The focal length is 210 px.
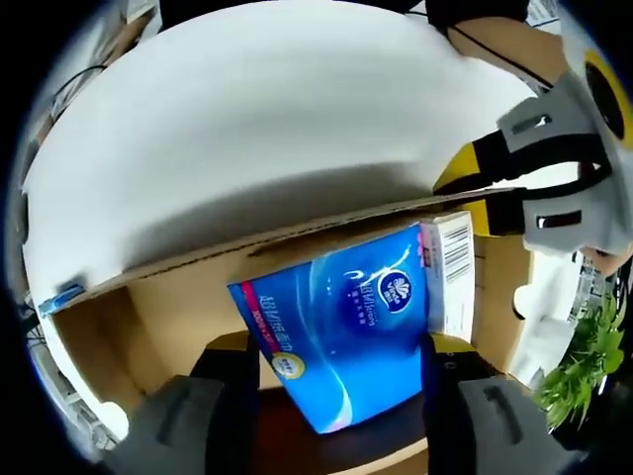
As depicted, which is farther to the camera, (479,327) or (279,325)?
(479,327)

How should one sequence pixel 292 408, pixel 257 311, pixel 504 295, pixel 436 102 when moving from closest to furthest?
pixel 257 311 < pixel 504 295 < pixel 292 408 < pixel 436 102

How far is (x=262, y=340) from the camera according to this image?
8.7 centimetres

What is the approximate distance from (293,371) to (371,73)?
22.9 centimetres

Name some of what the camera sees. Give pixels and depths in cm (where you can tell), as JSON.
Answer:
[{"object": "blue pack", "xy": [346, 317], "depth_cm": 9.2}, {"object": "green plant", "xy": [584, 336]}, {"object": "lid", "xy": [188, 294], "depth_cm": 12.6}]

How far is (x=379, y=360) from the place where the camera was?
101 mm

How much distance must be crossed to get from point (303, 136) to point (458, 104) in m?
0.185

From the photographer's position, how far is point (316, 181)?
14.2 cm

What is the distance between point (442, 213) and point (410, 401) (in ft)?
0.468

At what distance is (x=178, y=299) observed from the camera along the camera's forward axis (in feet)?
0.407

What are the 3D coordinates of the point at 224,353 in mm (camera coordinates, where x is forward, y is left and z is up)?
(75, 49, -51)

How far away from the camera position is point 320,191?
0.143 meters

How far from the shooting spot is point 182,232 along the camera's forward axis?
4.80 inches

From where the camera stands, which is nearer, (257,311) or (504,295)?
(257,311)

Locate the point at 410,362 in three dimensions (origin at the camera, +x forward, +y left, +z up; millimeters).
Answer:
(109, -50, -77)

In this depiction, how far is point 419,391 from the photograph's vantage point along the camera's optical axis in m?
0.121

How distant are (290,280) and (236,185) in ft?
0.277

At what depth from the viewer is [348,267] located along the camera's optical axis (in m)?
0.090
